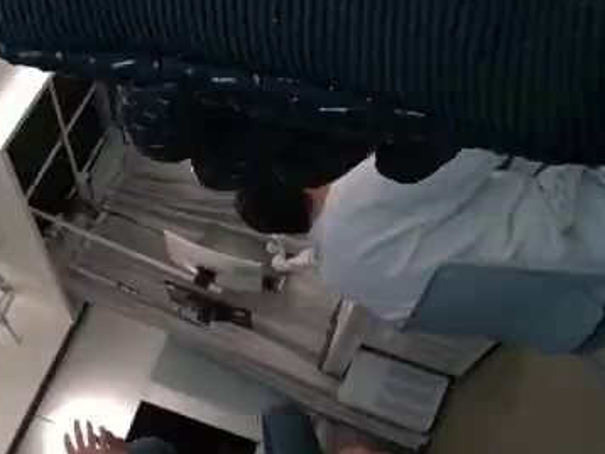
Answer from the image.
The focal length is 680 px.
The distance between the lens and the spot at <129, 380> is 4.186 meters.
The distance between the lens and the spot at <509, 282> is 1.285 meters.
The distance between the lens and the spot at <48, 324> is 4.218 meters.
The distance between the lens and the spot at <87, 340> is 4.278 meters.
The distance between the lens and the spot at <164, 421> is 3.906 meters.
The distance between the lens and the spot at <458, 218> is 1.319 meters.
